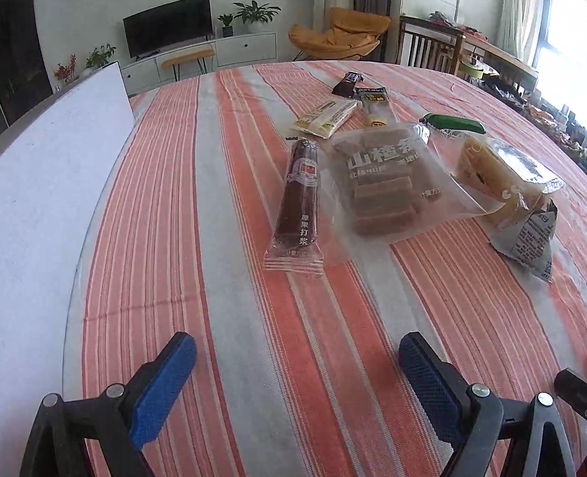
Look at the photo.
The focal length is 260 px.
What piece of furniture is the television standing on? The television is standing on a white cabinet.
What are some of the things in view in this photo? In view are a striped cloth, several wrapped packets, black gripper fingers, a television, a cabinet, potted plants and an armchair.
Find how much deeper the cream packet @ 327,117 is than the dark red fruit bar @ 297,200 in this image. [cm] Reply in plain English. Along the optical axis, the cream packet @ 327,117 lies beyond the dark red fruit bar @ 297,200 by 8.0 centimetres.
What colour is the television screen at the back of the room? The television screen is black.
